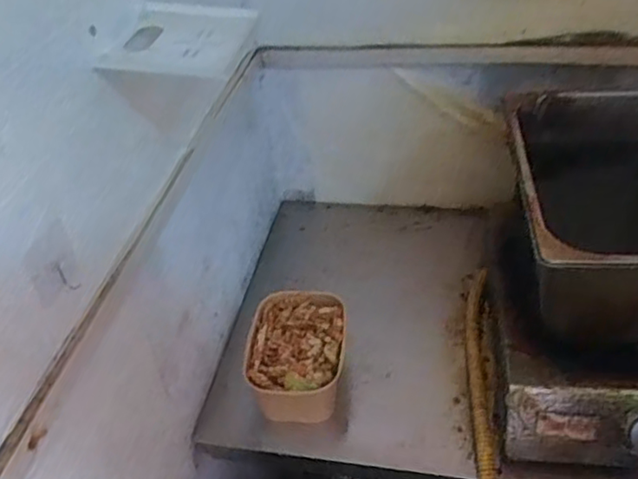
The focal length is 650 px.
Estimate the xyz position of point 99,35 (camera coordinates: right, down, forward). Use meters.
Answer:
(-0.184, -0.171, 0.542)

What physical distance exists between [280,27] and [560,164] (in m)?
0.446

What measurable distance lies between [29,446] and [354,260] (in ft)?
2.022

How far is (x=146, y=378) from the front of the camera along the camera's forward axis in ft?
2.203

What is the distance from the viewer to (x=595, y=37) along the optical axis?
86.7cm

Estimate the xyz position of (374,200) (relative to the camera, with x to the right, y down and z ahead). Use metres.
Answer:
(0.093, -0.064, 1.074)

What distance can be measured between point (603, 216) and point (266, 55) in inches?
20.23

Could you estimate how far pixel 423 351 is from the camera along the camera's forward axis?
874 millimetres

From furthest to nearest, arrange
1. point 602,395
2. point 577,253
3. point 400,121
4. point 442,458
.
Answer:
point 400,121, point 442,458, point 602,395, point 577,253

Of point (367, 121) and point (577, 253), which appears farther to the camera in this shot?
point (367, 121)

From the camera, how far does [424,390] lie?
828 mm

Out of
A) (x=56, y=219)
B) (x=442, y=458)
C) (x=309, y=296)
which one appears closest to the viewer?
(x=56, y=219)

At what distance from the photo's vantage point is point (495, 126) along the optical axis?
95.4cm

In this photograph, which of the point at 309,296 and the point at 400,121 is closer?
the point at 309,296

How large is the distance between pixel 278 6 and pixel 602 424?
0.667m

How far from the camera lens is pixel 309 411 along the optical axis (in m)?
0.781

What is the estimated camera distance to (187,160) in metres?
0.742

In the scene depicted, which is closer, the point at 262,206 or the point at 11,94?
the point at 11,94

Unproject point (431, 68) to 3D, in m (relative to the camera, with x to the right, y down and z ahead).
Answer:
(0.156, -0.237, 0.898)

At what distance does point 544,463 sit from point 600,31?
556 millimetres

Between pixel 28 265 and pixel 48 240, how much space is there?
2.8cm

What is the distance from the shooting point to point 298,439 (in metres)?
0.784

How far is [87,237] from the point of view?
54.9 cm
